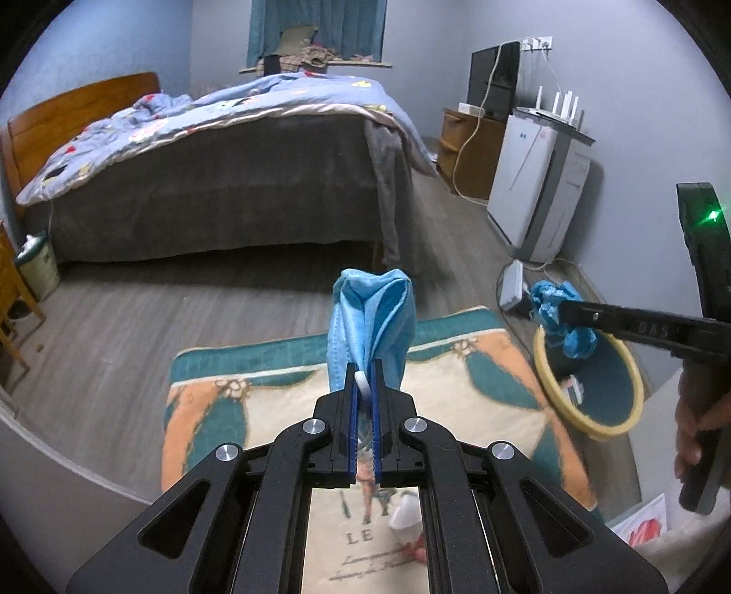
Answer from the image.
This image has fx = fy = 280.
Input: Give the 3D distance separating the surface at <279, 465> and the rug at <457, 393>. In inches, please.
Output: About 12.7 in.
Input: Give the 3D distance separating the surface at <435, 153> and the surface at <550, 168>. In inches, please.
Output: About 64.6 in.
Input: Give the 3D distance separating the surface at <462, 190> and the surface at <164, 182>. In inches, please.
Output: About 58.3 in.
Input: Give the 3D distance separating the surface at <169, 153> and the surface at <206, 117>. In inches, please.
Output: About 6.0 in.
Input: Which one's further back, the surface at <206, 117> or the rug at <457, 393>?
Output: The surface at <206, 117> is more distant.
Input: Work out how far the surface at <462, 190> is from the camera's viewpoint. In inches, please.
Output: It's roughly 58.7 in from the lens.
